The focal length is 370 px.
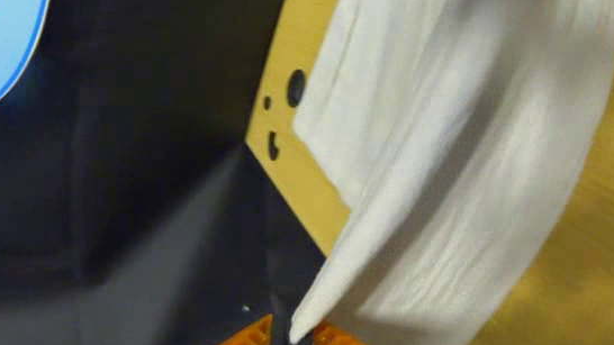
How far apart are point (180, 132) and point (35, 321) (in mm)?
431

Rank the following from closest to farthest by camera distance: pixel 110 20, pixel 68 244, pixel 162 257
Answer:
pixel 110 20, pixel 68 244, pixel 162 257

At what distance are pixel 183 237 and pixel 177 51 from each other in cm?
32.9

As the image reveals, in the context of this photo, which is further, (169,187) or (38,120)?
(169,187)

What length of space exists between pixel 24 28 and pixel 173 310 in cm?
50.4

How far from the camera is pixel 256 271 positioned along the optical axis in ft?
1.95

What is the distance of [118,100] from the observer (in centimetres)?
40.9

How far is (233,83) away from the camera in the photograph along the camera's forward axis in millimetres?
523

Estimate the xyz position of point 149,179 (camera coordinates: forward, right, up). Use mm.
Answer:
(499, -234, -13)

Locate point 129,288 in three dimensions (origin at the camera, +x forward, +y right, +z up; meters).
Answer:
(0.494, -0.277, -0.212)

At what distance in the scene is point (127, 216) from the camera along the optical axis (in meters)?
0.49

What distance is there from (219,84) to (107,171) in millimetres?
217

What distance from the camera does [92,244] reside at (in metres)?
0.47

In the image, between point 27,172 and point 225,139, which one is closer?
point 27,172

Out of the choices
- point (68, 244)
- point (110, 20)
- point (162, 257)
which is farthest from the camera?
point (162, 257)

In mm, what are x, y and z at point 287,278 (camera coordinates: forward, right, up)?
(607, -33, -211)

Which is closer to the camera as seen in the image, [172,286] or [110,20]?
[110,20]

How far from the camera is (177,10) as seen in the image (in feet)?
1.30

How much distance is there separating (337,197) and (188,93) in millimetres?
274

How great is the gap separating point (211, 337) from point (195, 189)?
0.28 m

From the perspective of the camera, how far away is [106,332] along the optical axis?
45.0 centimetres

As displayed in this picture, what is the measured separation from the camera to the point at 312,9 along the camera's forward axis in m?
0.44

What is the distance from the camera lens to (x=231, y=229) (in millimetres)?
592
